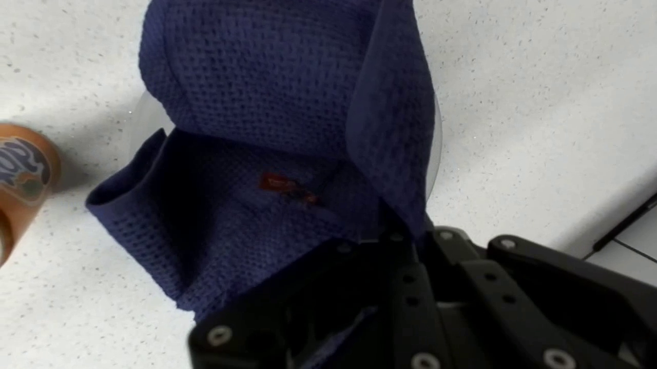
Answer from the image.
Could you estimate how far pixel column 37, row 314 is from the camera?
=> 29.9 centimeters
I'd like to know the distance between pixel column 578, row 85 and pixel column 541, row 231.
=> 19.2 centimeters
depth of pixel column 578, row 85
=> 41.3 centimeters
Which one's nearer, pixel column 594, row 276 or pixel column 550, row 221?
=> pixel column 594, row 276
Can you tell if pixel column 103, row 135 is more than 40 centimeters away from the camera? Reply YES or NO.
=> NO
From the camera's viewpoint, is pixel column 541, row 231 closer in than pixel column 51, row 167? Reply YES or NO.
=> NO
